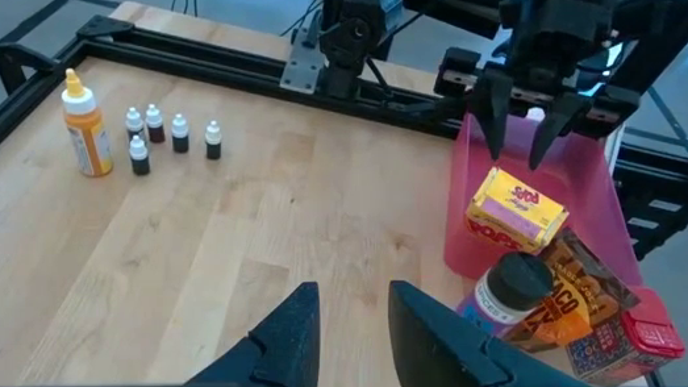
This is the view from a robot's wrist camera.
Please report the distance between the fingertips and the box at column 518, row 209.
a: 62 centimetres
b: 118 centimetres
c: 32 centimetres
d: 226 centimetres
c: 32 centimetres
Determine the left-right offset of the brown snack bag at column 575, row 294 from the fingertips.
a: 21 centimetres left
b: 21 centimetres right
b: 21 centimetres right
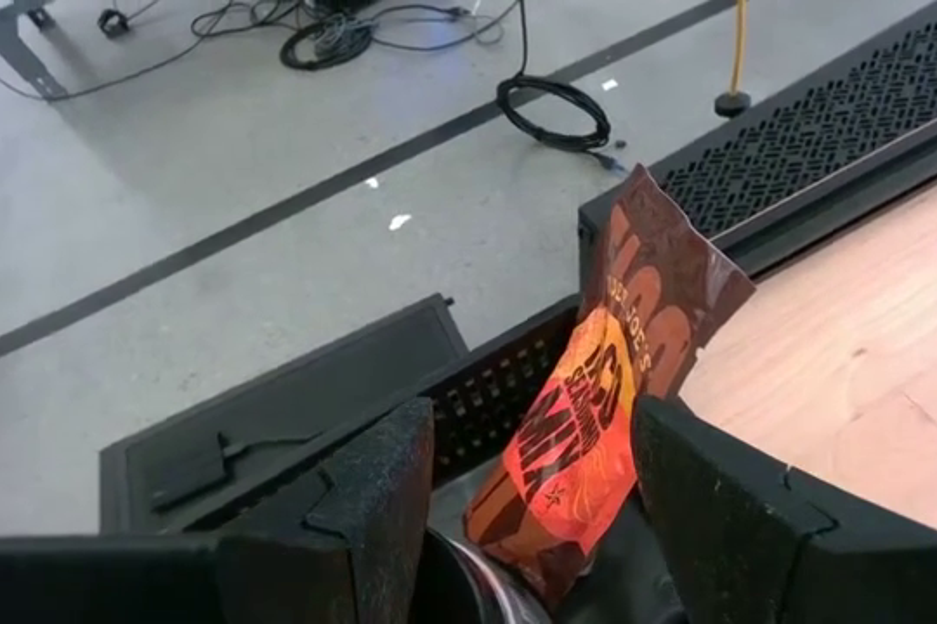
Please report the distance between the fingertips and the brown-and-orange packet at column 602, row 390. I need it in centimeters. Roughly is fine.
5 centimetres
